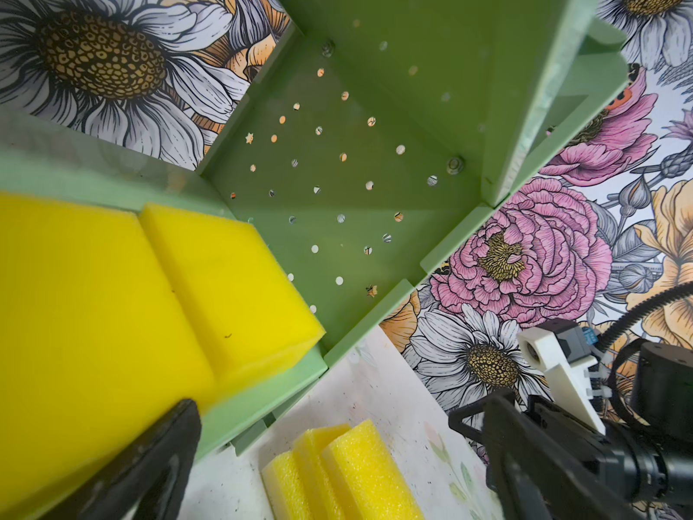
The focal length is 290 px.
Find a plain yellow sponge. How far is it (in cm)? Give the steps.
Pixel: (280, 473)
Endpoints: (267, 495), (303, 484)
Apparent size = sqrt((303 - 267)**2 + (495 - 484)**2) = 38 px
True size ~ 3.0 cm
Distance = focal length * true size / apparent size = 290 * 3.0 / 38 = 22.9 cm
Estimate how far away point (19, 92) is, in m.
0.275
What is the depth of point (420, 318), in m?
0.733
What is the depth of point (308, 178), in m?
0.228
